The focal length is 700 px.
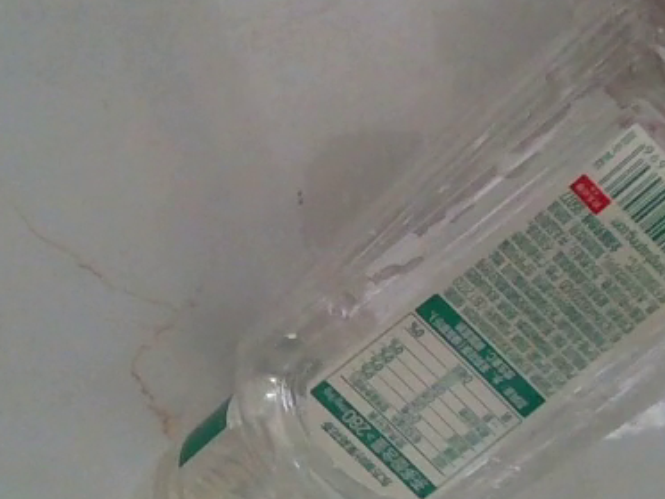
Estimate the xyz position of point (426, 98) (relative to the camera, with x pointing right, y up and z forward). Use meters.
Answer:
(0.022, 0.035, 0.164)

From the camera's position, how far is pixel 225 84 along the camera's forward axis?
0.572 ft

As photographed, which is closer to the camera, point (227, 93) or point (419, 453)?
point (419, 453)

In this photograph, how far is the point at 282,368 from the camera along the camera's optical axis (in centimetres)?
12.8

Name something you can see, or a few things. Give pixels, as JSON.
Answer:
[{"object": "clear plastic bottle", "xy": [525, 325]}]

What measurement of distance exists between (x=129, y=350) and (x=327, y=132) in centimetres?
8.7

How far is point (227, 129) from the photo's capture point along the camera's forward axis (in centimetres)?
17.7

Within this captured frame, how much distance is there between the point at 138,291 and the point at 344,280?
92 millimetres

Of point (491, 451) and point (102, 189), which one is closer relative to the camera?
point (491, 451)

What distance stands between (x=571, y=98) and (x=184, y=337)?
12.9 cm

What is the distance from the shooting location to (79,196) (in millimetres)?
192

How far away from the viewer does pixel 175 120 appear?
0.590 ft

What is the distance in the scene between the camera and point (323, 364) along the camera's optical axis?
0.124 meters

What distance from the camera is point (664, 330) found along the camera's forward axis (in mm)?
110

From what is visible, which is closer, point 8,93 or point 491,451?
point 491,451

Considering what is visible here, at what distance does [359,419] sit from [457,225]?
0.129 feet

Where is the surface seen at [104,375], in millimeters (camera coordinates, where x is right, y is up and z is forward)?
(-67, -37, 207)

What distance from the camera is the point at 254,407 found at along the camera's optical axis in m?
0.135
